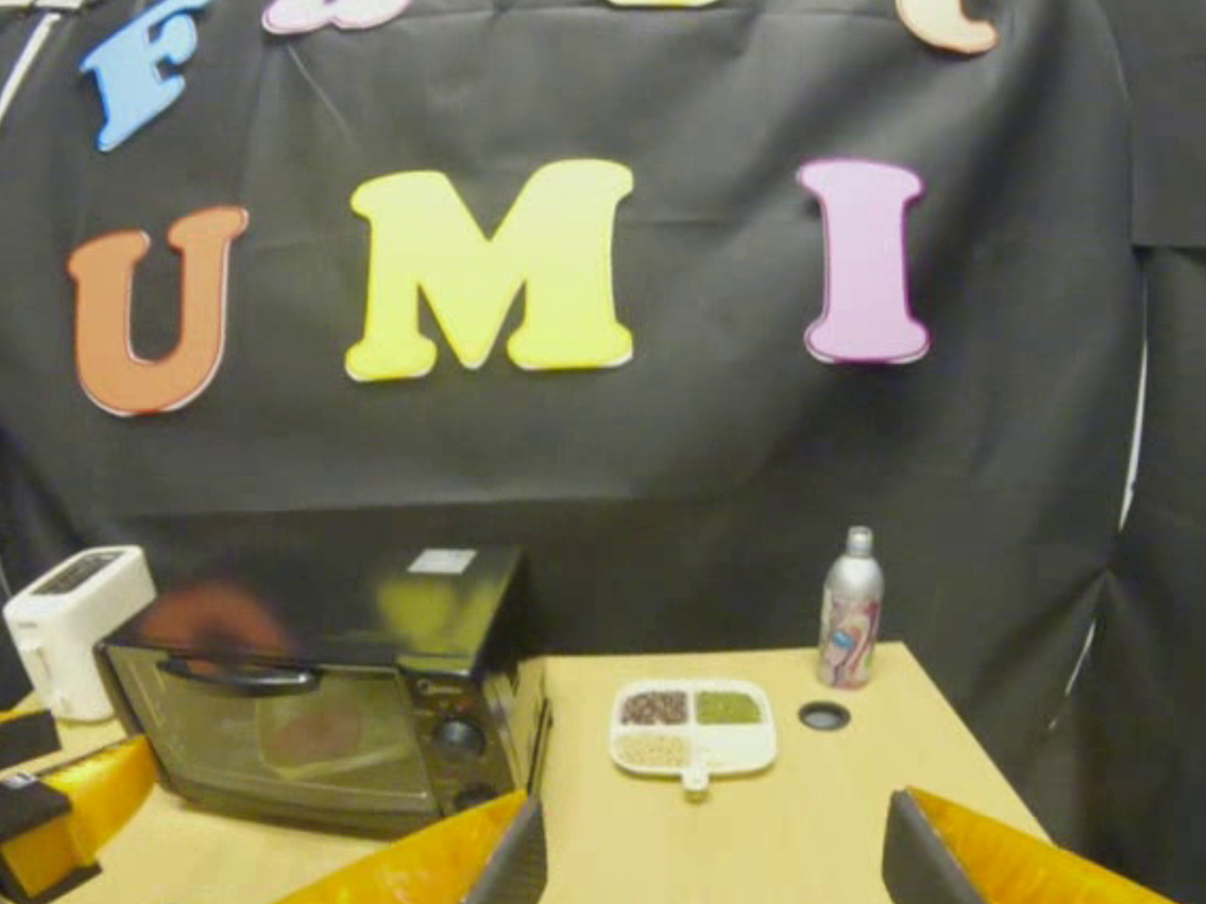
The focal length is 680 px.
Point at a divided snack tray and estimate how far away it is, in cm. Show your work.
Pixel: (692, 726)
Opposite edges: (609, 737), (775, 737)
Span in pixels = 775 - 609 = 166 px
Real span ≈ 15.7 cm
Depth = focal length × real span / span in pixels = 680 × 15.7 / 166 = 64.3 cm
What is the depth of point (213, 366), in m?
0.639
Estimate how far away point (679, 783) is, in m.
0.567
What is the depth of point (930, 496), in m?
0.823
